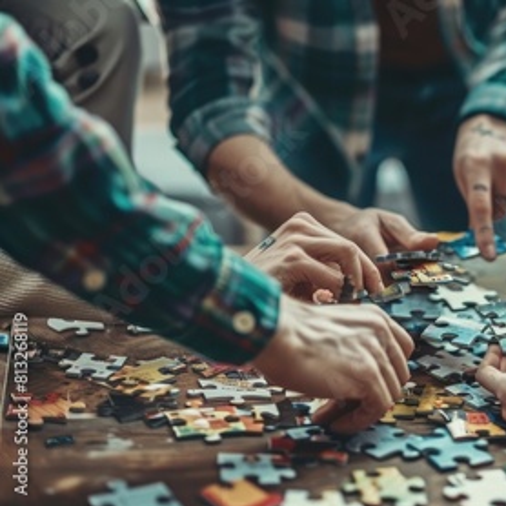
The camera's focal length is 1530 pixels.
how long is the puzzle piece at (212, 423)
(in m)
I'd put the puzzle piece at (212, 423) at 0.063 meters.

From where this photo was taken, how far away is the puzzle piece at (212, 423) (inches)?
I'd say 40.2 inches.

